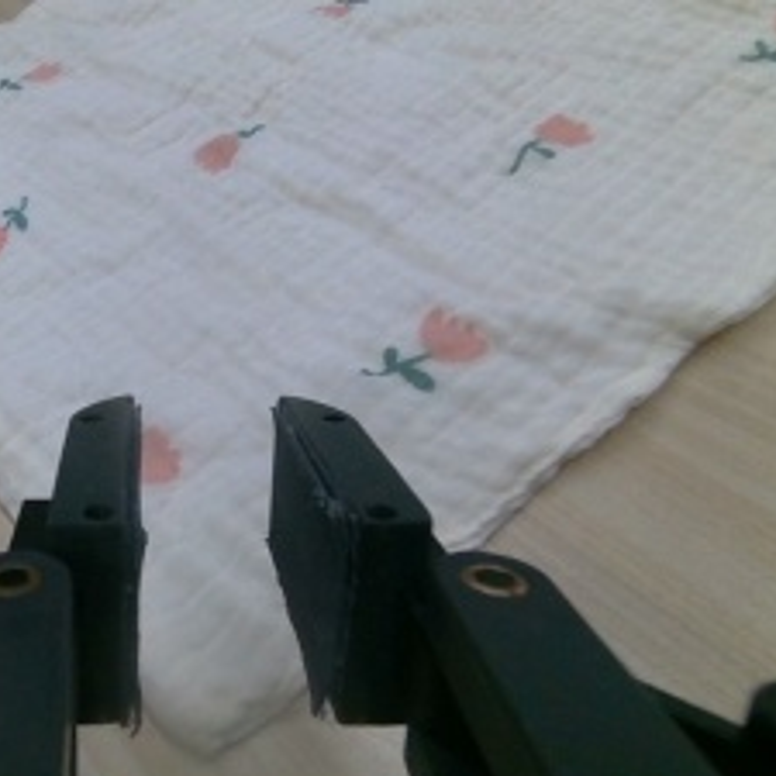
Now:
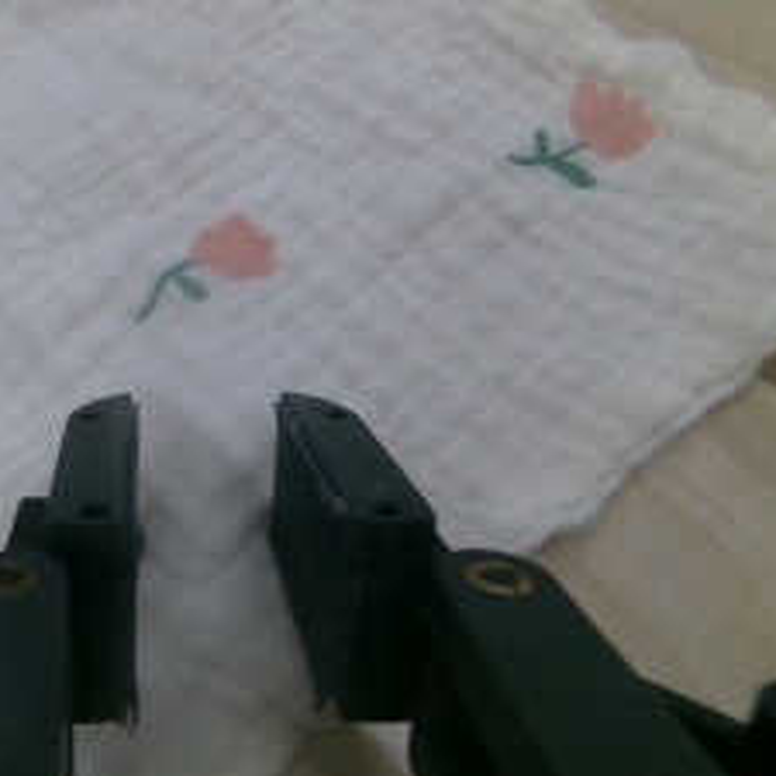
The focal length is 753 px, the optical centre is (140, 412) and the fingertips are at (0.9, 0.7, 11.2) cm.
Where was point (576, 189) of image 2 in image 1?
out of view
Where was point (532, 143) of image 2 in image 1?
[754, 48]
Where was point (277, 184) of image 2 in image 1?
[577, 98]
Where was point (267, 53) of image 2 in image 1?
[545, 33]
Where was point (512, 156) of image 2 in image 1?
[742, 57]
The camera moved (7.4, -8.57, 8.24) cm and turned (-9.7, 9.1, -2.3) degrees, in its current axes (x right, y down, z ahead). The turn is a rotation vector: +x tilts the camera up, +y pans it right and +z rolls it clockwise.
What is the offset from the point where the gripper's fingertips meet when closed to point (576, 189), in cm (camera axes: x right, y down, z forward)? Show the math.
Match in image 1: out of view, so can't triangulate
Depth ≈ 13.4 cm
Right of the camera = (x - centre x) × depth / focal length = (576 - 140) × 13.4 / 753 = 7.8 cm
Down from the camera = (y - centre y) × depth / focal length = (189 - 412) × 13.4 / 753 = -4.0 cm
Offset = (right, down, depth) - fingertips = (7.8, -4.0, 13.4) - (0.9, 0.7, 11.2) = (6.9, -4.7, 2.2) cm
Between the fingers? no
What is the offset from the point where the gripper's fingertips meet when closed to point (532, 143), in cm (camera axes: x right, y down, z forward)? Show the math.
Match in image 1: (754, 48)
Lens distortion: small
Corrected for the turn = (754, 48) rotated by (9.7, -9.1, 2.3) degrees = (637, -48)
Parallax in y = -48 - 143 = -191 px
Pixels from centre = -48 - 412 = -460 px
Depth = (focal length × move down - pixels from centre × move ahead) / parallax = (753 × (-8.57) - (-460) × 8.24) / (-191) = (-6453.21 - (-3790.4)) / (-191) = -2662.81 / (-191) = 13.9 cm
Right of the camera = (x - centre x) × depth / focal length = (532 - 140) × 13.9 / 753 = 7.2 cm
Down from the camera = (y - centre y) × depth / focal length = (143 - 412) × 13.9 / 753 = -5.0 cm
Offset = (right, down, depth) - fingertips = (7.2, -5.0, 13.9) - (0.9, 0.7, 11.2) = (6.3, -5.7, 2.7) cm
Between the fingers? no
